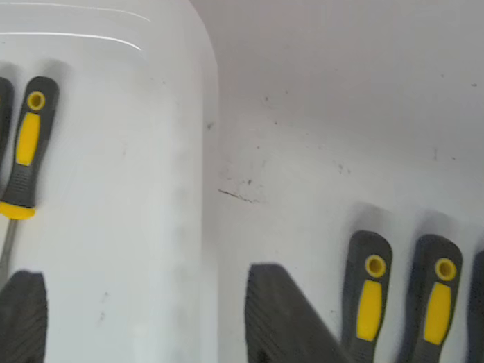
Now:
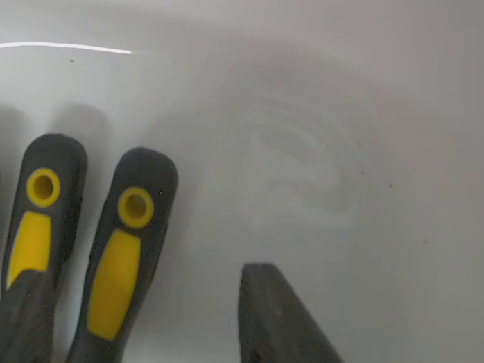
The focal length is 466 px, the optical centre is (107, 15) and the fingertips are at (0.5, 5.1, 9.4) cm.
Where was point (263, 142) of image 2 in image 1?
[99, 66]
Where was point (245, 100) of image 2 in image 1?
[88, 47]
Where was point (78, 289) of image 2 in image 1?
[11, 146]
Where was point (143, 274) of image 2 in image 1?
[43, 132]
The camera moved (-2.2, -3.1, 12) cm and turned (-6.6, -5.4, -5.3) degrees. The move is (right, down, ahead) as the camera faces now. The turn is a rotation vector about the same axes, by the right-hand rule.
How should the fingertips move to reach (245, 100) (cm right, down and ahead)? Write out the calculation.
In image 1: (88, 47)
Lens distortion: small
Without the rotation = (88, 47) rotated by (6.6, 5.4, 5.3) degrees = (132, -7)
Disparity in x = 132 - 245 = -113 px
Pixels from centre = 132 - 107 = 25 px
Depth = (focal length * move right - pixels from centre * move ahead) / disparity = (466 * (-2.2) - 25 * 12) / (-113) = (-1025.2 - 300) / (-113) = -1325.2 / (-113) = 11.7 cm
Right of the camera: about 3.5 cm
Down from the camera: about 2.0 cm
Offset = (right, down, depth) - fingertips = (3.5, 2.0, 11.7) - (0.5, 5.1, 9.4) = (3.0, -3.1, 2.3) cm
Between the fingers? no
